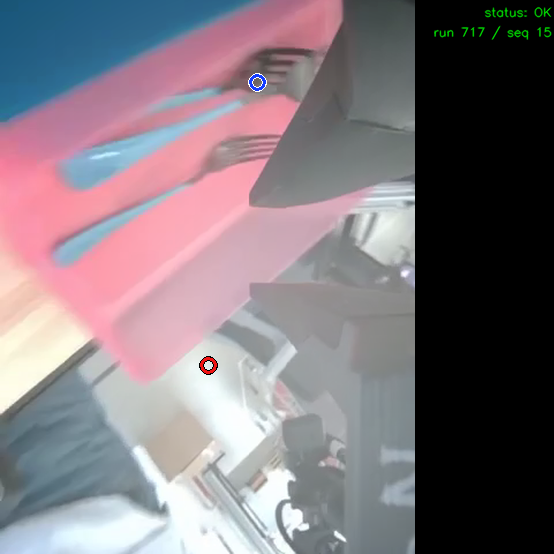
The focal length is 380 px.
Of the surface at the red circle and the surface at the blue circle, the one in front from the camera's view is the surface at the blue circle.
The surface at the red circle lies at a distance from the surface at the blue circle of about ninety-eight inches.
